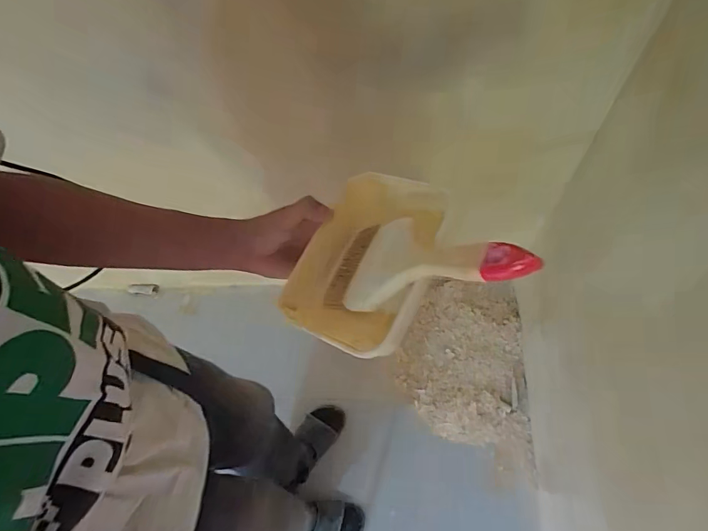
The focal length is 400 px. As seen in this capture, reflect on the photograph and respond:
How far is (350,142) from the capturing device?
796mm

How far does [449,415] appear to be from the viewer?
1171mm

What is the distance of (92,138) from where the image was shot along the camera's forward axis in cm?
80.1

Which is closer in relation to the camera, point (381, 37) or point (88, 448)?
point (88, 448)

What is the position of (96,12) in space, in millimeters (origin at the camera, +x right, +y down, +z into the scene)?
(-374, -369, 599)

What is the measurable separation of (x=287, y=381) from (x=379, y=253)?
1.07 meters

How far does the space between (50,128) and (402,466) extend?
1.15 m

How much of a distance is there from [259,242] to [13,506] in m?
0.27

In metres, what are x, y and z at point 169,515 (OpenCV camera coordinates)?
(-0.178, 0.243, 0.397)

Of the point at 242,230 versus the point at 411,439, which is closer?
the point at 242,230

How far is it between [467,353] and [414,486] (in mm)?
405

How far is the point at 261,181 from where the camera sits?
0.89 metres

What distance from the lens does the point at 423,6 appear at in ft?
1.62

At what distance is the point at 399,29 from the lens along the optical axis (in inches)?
21.17

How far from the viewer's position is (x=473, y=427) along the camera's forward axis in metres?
1.15

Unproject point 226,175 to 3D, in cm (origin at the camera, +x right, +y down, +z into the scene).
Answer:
(-27.4, -19.5, 88.2)

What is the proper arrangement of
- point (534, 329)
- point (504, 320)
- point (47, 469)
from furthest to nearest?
1. point (504, 320)
2. point (534, 329)
3. point (47, 469)

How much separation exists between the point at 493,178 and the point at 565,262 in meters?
0.30

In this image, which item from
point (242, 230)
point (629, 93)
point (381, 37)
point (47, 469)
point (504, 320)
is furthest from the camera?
point (504, 320)

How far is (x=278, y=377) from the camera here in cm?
134.0

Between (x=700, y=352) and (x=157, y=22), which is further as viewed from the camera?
(x=700, y=352)

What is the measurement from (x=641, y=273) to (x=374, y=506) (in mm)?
895

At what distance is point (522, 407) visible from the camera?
3.796 feet
